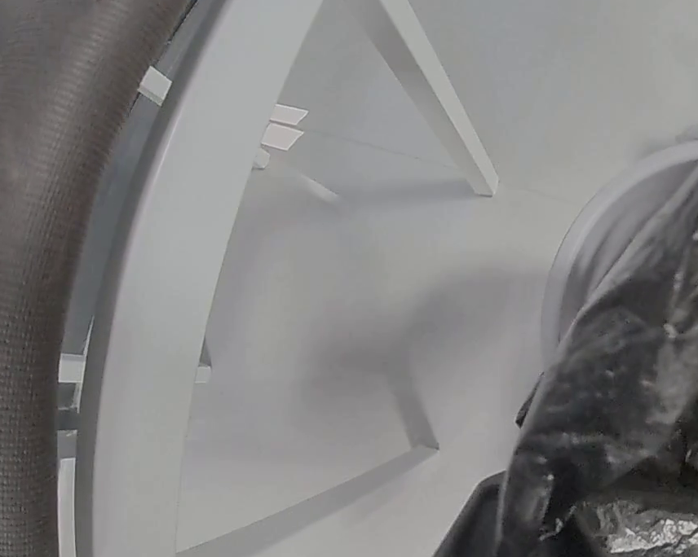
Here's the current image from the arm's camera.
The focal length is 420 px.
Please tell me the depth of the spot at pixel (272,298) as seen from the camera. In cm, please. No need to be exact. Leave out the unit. 62
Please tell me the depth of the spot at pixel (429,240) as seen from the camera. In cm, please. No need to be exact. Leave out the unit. 52
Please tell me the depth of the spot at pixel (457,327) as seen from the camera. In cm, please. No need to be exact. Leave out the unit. 48
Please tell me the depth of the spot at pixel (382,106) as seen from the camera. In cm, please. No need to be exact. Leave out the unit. 60
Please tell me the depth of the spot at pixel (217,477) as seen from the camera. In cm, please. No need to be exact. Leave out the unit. 63
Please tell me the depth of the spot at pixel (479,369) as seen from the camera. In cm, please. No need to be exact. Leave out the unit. 46
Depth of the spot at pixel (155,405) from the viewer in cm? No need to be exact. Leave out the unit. 16
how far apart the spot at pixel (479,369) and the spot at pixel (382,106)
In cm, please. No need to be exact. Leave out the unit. 39
